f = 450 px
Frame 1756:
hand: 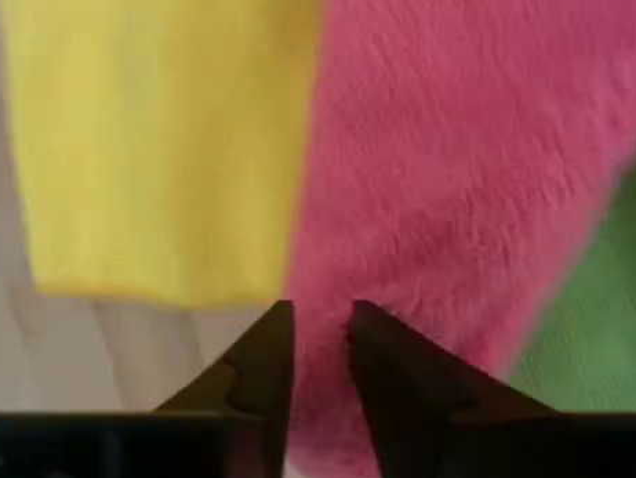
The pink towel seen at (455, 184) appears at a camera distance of 10.8 centimeters.
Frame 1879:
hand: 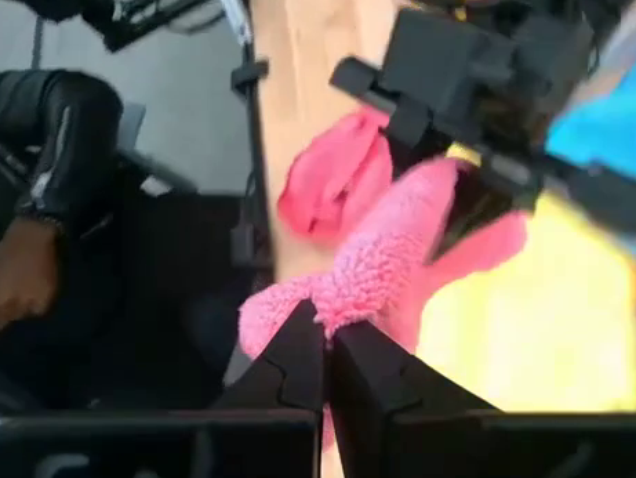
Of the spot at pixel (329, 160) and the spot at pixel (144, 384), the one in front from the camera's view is the spot at pixel (329, 160).
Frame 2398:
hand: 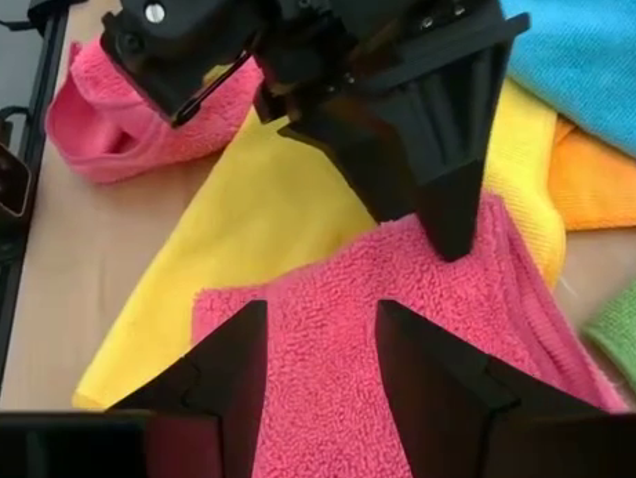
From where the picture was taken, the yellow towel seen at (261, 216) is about 24.8 centimeters away.
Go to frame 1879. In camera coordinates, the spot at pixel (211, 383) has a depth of 59.1 centimeters.
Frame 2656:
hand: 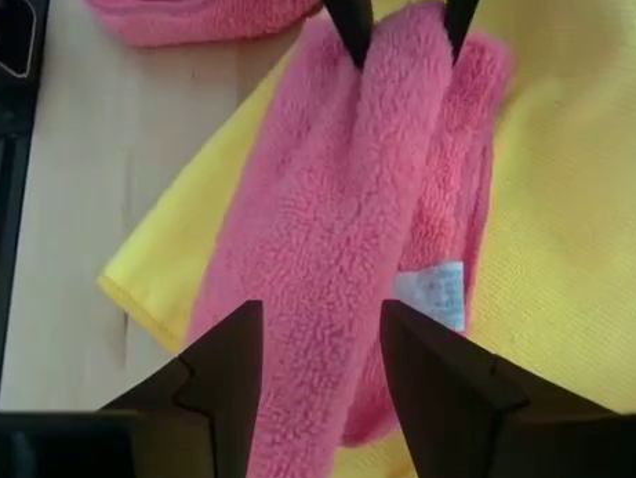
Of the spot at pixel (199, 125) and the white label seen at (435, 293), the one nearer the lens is the white label seen at (435, 293).
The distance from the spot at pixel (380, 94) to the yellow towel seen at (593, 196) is 8.2 centimeters.
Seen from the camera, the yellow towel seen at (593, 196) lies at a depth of 15.8 centimeters.
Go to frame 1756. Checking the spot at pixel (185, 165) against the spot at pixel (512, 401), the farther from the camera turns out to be the spot at pixel (185, 165).
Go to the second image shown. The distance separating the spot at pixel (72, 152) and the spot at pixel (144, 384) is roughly 34.0 centimeters.
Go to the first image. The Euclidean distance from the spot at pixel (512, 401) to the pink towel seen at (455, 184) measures 5.7 centimeters.
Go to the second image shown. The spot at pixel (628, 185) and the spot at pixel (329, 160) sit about 33.4 centimeters from each other.
